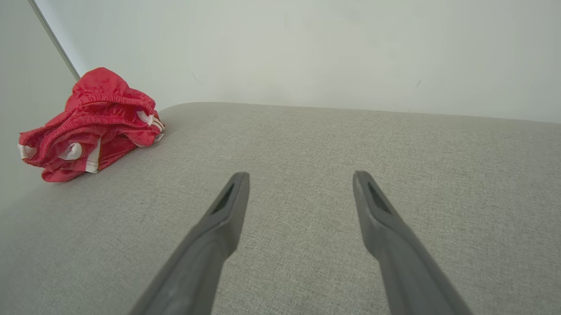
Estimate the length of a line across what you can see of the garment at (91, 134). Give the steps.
Real size ≈ 19.3 cm
Endpoints: (43, 178), (139, 91)
Size in pixels = sqrt((139 - 43)^2 + (178 - 91)^2) = 130 px
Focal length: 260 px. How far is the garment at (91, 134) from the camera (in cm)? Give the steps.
Depth = focal length * real size / size in pixels = 260 * 19.3 / 130 = 38.6 cm
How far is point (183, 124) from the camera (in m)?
0.465
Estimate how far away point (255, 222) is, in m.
0.244
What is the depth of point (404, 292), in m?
0.064
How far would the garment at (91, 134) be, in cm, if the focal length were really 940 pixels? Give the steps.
Depth = focal length * real size / size in pixels = 940 * 19.3 / 130 = 139.6 cm
